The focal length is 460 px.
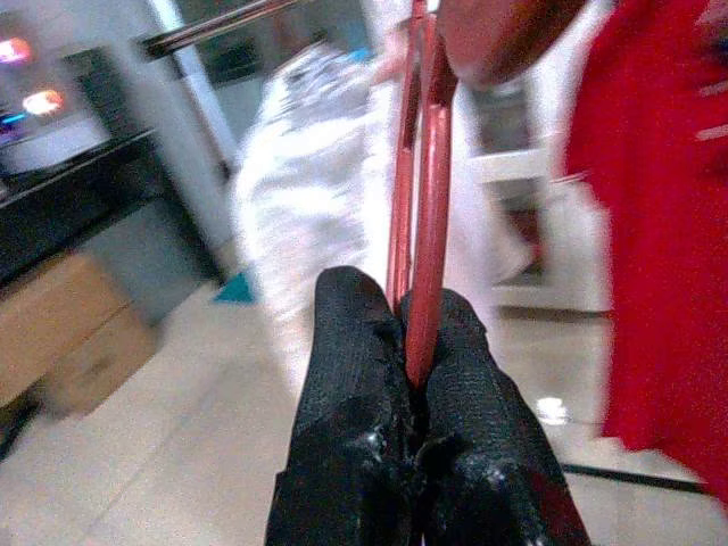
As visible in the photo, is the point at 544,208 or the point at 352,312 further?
the point at 544,208

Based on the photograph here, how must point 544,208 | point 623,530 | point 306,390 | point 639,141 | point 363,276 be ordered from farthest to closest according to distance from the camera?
point 544,208
point 623,530
point 639,141
point 363,276
point 306,390

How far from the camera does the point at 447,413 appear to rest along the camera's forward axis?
0.060m

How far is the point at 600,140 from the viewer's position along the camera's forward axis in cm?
52.6

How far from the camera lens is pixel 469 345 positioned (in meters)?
0.070

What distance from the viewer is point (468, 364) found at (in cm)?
6.6

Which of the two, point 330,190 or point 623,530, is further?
point 623,530

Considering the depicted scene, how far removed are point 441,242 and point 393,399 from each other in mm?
24

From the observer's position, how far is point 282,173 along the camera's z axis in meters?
0.496

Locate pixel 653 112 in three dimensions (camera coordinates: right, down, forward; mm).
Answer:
(291, -158, 461)

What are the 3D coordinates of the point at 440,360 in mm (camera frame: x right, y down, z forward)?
(11, 14, 68)

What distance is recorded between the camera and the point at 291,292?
19.54 inches

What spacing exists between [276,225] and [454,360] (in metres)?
0.449

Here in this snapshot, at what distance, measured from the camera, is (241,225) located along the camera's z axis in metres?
0.486

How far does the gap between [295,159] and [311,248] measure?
0.328ft

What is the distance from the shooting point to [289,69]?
0.491 metres
